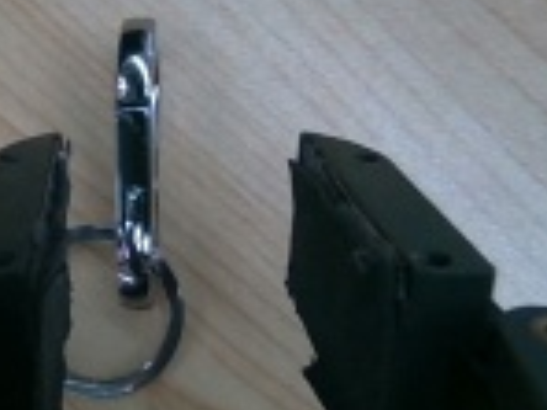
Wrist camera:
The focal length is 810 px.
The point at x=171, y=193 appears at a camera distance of 14.5 cm.
